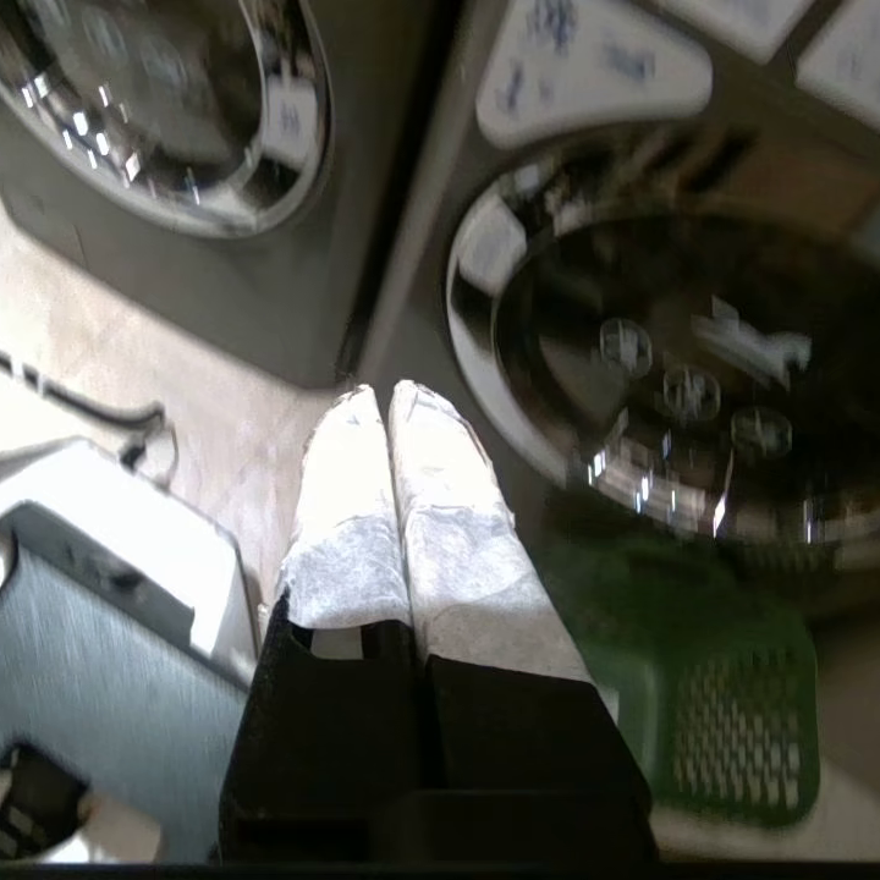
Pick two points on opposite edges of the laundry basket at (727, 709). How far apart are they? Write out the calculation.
Real size ≈ 35.4 cm
Edge pixels: (642, 535), (784, 825)
Size in pixels = √((784 − 642)² + (825 − 535)²) = 323 px
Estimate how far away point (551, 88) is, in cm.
58.5
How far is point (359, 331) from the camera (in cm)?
113.4
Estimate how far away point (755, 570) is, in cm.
90.7
